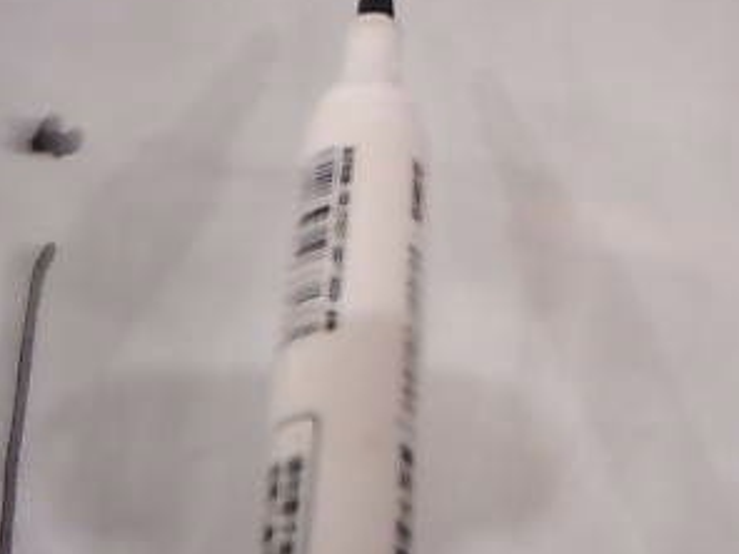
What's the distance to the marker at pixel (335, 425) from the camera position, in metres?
0.092 m

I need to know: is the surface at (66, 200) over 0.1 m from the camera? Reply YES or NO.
YES

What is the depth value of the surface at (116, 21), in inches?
6.7 in

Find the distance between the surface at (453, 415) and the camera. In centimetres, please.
18.7 cm

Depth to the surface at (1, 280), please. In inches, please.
7.2 in

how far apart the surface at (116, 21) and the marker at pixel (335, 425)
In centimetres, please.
9.9 cm

